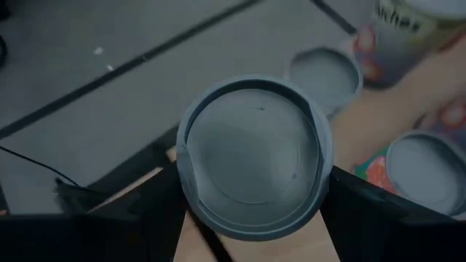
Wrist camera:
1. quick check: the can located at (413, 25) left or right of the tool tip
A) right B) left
A)
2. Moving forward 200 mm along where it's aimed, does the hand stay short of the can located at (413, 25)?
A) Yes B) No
B)
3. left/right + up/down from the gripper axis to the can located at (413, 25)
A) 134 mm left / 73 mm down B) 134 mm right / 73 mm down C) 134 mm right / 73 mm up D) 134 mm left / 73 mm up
C)
